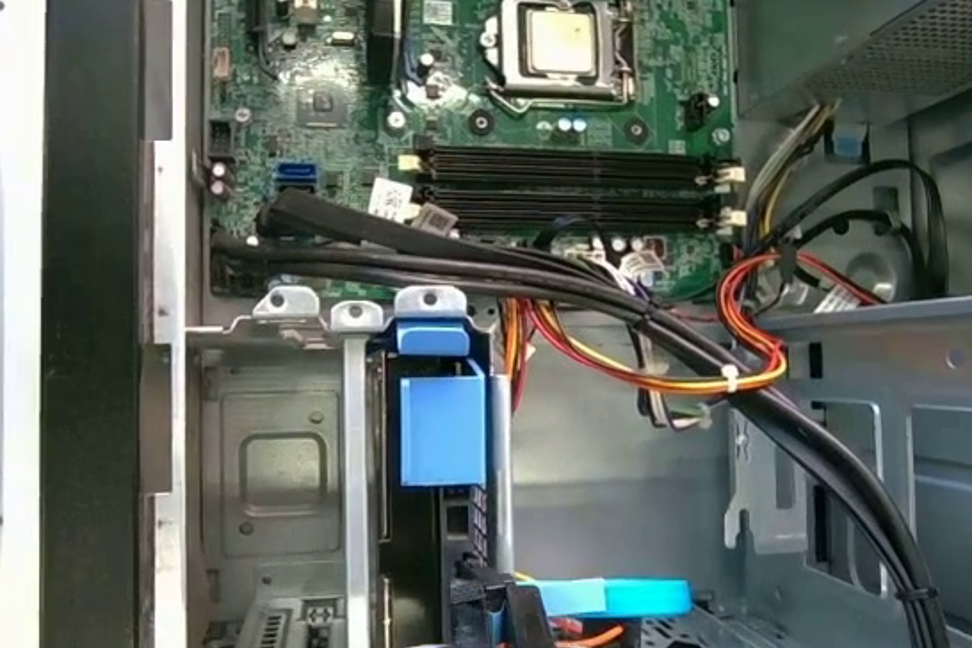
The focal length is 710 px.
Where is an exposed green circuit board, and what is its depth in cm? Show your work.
Pixel: (308, 107)
Opposite edges: (213, 69), (727, 52)
Size in pixels = √((727 − 213)² + (69 − 52)²) = 514 px
True size ≈ 24.2 cm
Distance from the camera = focal length × true size / size in pixels = 710 × 24.2 / 514 = 33.4 cm
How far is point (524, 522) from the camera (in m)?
0.331
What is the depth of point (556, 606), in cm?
15.9
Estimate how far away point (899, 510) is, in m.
0.220
